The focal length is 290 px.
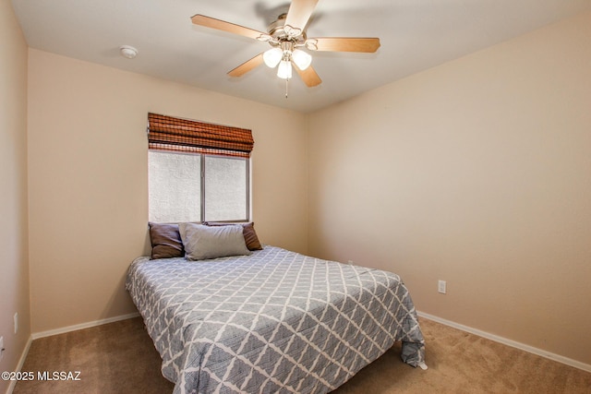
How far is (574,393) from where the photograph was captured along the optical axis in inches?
66.7

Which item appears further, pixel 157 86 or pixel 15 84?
pixel 157 86

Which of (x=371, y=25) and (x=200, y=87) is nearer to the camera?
(x=371, y=25)

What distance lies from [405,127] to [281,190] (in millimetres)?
1731

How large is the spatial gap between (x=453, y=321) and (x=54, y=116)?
12.8 ft

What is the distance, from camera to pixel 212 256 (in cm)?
267

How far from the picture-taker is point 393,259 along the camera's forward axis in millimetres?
3045

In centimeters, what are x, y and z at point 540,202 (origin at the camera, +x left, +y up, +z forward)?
(-179, -4, 211)

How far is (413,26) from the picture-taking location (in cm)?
206

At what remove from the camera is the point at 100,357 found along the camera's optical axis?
2.08m

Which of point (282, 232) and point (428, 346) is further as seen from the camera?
point (282, 232)

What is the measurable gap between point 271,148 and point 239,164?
1.62 ft

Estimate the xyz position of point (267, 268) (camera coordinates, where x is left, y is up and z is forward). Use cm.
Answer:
(23, -58, 234)

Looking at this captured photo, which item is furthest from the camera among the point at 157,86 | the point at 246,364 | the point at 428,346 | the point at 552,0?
the point at 157,86

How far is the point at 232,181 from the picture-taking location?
3.55 metres

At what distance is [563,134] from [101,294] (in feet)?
12.9

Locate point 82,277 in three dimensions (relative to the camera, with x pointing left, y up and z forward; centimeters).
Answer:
(190, -72, 257)

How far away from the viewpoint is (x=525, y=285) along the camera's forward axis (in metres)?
2.19

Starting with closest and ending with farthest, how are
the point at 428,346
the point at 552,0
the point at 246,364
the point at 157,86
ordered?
the point at 246,364 → the point at 552,0 → the point at 428,346 → the point at 157,86

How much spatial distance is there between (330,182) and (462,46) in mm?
1982

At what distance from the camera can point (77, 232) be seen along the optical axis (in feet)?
8.32

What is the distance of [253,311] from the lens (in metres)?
1.42

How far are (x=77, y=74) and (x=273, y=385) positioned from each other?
2928mm
